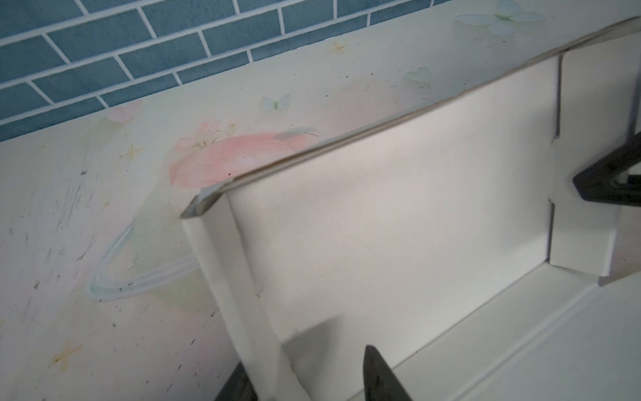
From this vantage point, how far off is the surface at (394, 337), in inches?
5.6

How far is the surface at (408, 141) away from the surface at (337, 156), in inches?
1.5

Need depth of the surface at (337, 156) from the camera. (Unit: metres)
0.104

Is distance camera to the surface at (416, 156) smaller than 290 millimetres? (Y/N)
Y.

